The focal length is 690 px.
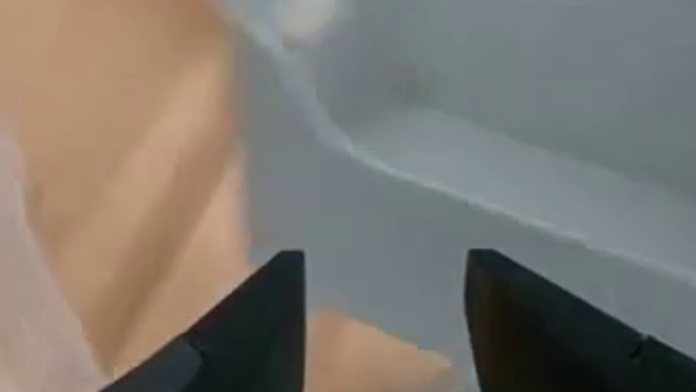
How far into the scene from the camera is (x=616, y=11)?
22.9 centimetres

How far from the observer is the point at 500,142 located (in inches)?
10.36

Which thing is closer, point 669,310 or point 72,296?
point 669,310

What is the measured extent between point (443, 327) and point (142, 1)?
277 millimetres

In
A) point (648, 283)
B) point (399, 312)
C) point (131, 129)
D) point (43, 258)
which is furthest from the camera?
point (131, 129)

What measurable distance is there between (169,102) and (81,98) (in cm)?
4.6

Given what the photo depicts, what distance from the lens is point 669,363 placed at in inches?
2.76

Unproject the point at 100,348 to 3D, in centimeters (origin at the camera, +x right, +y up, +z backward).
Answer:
(-10.7, -6.6, -29.2)

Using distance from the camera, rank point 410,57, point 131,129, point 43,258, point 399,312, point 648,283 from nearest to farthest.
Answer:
point 648,283 → point 399,312 → point 410,57 → point 43,258 → point 131,129

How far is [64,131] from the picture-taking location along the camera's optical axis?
0.32m

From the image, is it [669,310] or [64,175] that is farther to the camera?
[64,175]

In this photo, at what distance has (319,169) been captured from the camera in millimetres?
168

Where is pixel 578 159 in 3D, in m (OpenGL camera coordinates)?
(0.087, 0.014, -0.259)

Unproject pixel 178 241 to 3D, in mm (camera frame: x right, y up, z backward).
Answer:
(-83, -22, -328)

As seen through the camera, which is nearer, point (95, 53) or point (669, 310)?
point (669, 310)

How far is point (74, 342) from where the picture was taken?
0.942ft

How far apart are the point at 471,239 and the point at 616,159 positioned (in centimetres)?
11.8

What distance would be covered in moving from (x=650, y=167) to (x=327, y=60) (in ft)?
0.41

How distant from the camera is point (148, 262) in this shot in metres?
0.32

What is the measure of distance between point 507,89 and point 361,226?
0.11m

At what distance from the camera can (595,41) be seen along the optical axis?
0.24 meters

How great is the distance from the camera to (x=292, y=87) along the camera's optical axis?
0.16 metres

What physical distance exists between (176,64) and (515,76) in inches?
7.72
